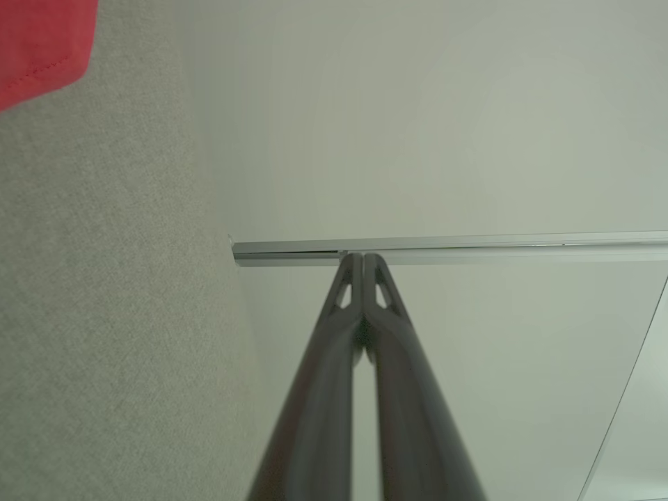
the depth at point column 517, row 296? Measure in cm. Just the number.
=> 69.5
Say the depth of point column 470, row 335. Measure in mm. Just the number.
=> 751
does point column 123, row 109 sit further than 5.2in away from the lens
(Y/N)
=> Y
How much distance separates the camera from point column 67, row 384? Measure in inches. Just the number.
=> 7.4
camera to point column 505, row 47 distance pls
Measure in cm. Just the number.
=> 54.3
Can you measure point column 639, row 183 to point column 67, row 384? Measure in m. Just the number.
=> 0.821
